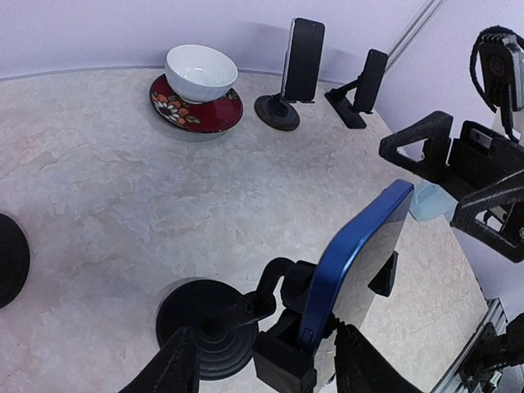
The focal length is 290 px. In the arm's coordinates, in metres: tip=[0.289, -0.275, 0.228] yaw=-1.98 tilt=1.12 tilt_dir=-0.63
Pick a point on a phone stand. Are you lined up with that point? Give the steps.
Phone stand: at (15, 257)
Going straight down, the gripper lands at: (266, 340)
Gap right in the image ≈ -0.196 m
Gap up in the image ≈ 0.068 m
Image right, in the arm's axes = (cos(yaw), sin(yaw)) = (cos(-1.98), sin(-1.98)) = (-0.398, -0.917)
Image up, in the arm's axes = (-sin(yaw), cos(yaw)) = (0.917, -0.398)
Move = gap right * image right + gap up * image up = -0.196 * (-0.398, -0.917) + 0.068 * (0.917, -0.398) = (0.140, 0.153) m
Goal = tip + move = (0.289, -0.275) + (0.140, 0.153) = (0.429, -0.122) m
Distance to move = sqrt(0.140^2 + 0.153^2) = 0.207 m
Lined up (within 0.02 m)? 0.207 >= 0.02, so no
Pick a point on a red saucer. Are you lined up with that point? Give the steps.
Red saucer: at (215, 116)
Going straight down, the gripper lands at: (266, 340)
Gap right in the image ≈ 0.009 m (measured in the arm's xy plane; from this camera angle, the point appears left of the landing spot)
Gap up in the image ≈ 0.361 m
Image right, in the arm's axes = (cos(yaw), sin(yaw)) = (cos(-1.98), sin(-1.98)) = (-0.398, -0.917)
Image up, in the arm's axes = (-sin(yaw), cos(yaw)) = (0.917, -0.398)
Move = gap right * image right + gap up * image up = 0.009 * (-0.398, -0.917) + 0.361 * (0.917, -0.398) = (0.327, -0.152) m
Goal = tip + move = (0.289, -0.275) + (0.327, -0.152) = (0.616, -0.427) m
Distance to move = sqrt(0.327^2 + (-0.152)^2) = 0.361 m
Lined up (within 0.02 m)? 0.361 >= 0.02, so no
